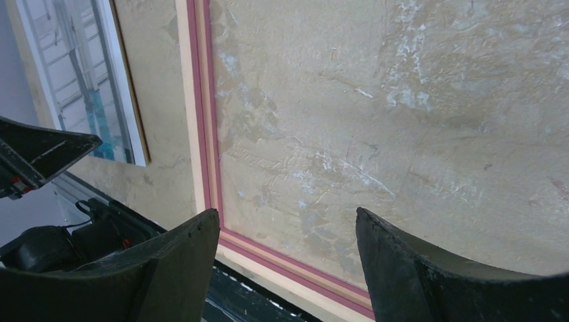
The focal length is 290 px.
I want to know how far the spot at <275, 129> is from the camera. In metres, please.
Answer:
Somewhere near 0.256 metres.
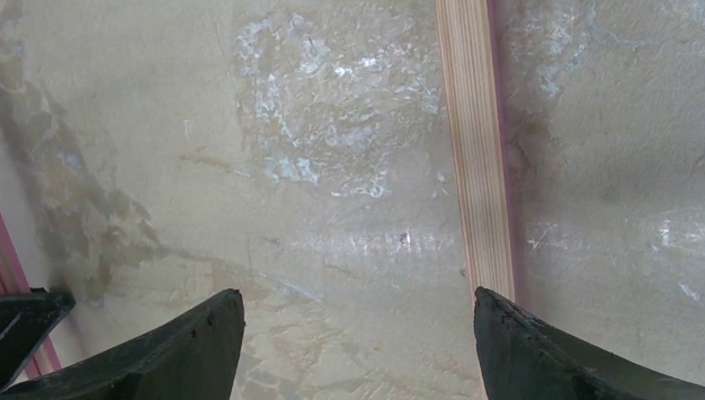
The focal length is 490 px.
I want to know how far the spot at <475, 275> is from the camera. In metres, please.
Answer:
Somewhere near 0.203 metres.
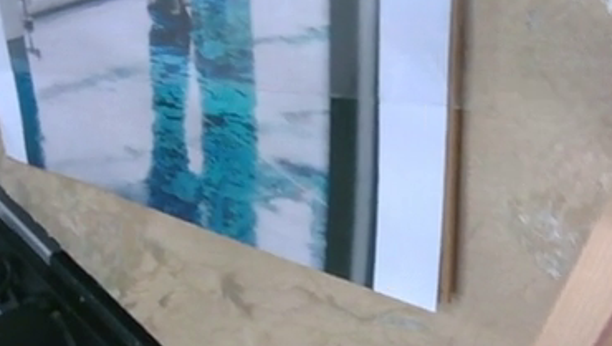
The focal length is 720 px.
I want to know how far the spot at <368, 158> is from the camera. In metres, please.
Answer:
Somewhere near 0.246 metres.
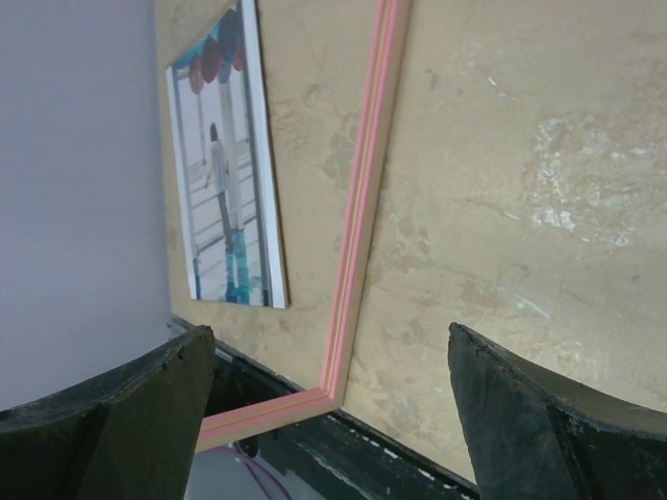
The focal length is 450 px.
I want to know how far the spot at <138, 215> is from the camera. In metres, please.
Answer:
Somewhere near 0.846 metres.
